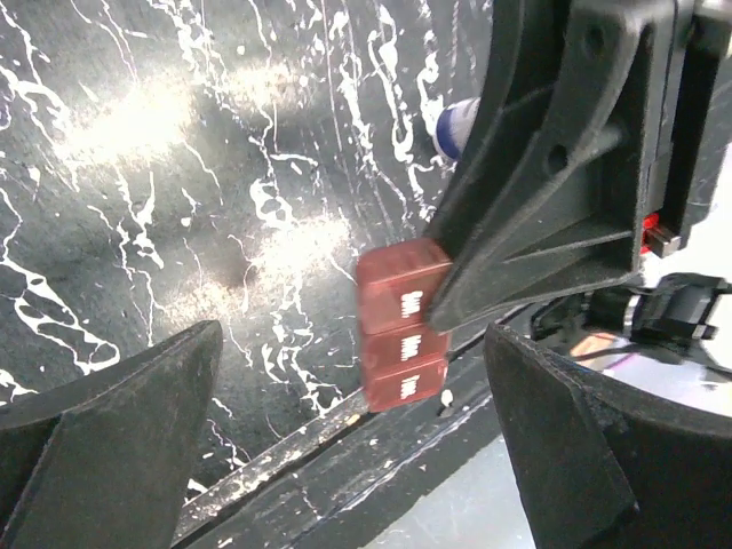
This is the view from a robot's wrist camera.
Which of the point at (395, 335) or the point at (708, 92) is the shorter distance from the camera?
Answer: point at (708, 92)
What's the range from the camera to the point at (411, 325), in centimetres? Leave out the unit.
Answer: 18
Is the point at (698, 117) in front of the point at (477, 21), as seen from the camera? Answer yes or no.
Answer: Yes
